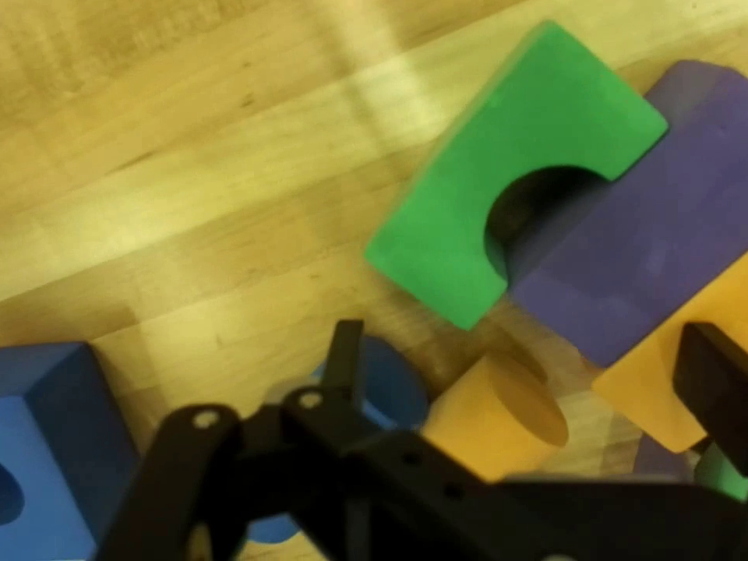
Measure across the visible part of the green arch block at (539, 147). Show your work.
Actual span: about 7.4 cm
Edges: (411, 294), (610, 68)
Apparent span = sqrt((610 - 411)^2 + (294 - 68)^2) = 301 px
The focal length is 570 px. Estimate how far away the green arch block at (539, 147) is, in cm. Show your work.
Depth = focal length * actual span / apparent span = 570 * 7.4 / 301 = 14.0 cm
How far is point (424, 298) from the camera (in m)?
0.159
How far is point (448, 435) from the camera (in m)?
0.178
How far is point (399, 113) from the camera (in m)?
0.178
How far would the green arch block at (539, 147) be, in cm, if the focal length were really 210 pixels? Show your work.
Depth = focal length * actual span / apparent span = 210 * 7.4 / 301 = 5.2 cm
